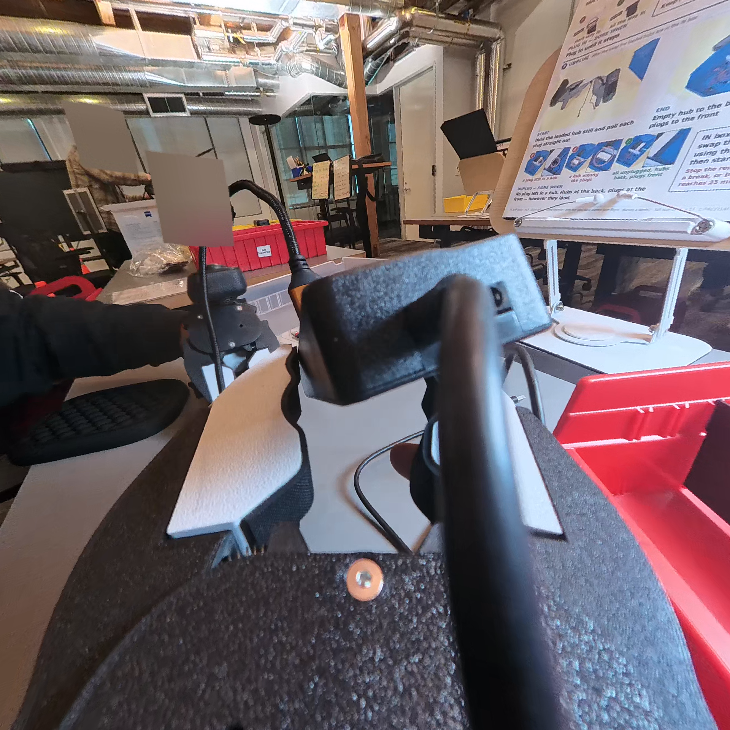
Would you say point (520,349) is behind point (167,459), depth-wise, from the camera's view? Reply YES or NO.
YES

What's the depth to point (472,109) in inches? Roughly is fine. Digits only.
180

Which object has the greater depth, point (549,566) or point (1,40)?
point (1,40)

Quick one: depth of point (478,140) in inches? Roughly is fine. Digits only.
70

Is point (170,468) more than 6 inches from where the picture was taken? Reply YES or NO.
NO

